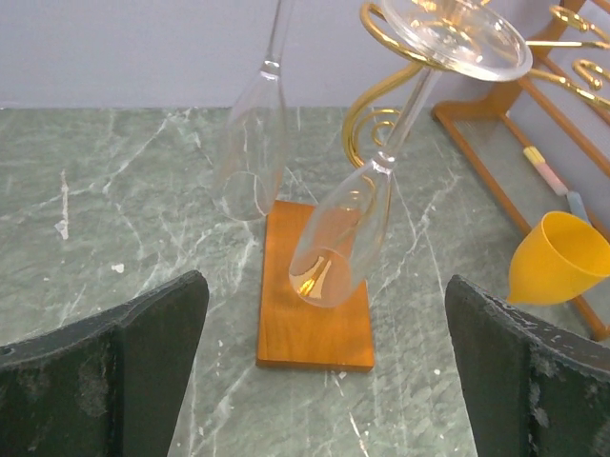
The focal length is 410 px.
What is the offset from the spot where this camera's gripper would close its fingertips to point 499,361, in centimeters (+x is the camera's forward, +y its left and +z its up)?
(-5.7, -3.8, -1.3)

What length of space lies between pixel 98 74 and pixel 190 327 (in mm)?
541

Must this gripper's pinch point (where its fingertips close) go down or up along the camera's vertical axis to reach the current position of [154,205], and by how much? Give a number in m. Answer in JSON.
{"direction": "up", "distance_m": 0.046}

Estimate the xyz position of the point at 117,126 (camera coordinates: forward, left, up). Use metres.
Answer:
(0.578, 0.251, 0.138)

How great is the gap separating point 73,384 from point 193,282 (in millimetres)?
61

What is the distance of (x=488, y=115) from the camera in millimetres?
817

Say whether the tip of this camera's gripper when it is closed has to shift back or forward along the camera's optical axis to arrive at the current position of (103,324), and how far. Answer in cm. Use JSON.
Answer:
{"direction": "back", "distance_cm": 5.2}

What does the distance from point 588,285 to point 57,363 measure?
1.460 ft

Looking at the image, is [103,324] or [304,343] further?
[304,343]

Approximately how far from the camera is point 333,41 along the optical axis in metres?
0.637

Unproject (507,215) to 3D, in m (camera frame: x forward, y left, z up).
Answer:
(0.654, -0.337, 0.022)

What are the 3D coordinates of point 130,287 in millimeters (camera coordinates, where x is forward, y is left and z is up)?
(436, 177, -60)

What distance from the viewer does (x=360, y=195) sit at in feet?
0.928

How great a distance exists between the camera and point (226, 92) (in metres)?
0.645

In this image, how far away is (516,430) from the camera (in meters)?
0.083

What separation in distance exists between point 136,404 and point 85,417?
0.066 ft

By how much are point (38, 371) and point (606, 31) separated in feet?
3.051

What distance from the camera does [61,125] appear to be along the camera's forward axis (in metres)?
0.555

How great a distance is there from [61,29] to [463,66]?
20.65 inches

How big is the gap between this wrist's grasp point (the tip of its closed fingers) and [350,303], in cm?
31.8

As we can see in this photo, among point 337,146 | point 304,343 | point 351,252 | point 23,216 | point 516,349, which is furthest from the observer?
point 337,146

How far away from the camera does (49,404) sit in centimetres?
7.2

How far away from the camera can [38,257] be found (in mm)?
434

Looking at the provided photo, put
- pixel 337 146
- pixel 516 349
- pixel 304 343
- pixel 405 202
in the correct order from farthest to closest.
pixel 337 146 → pixel 405 202 → pixel 304 343 → pixel 516 349

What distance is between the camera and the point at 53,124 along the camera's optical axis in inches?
21.82

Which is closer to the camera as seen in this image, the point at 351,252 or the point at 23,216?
the point at 351,252
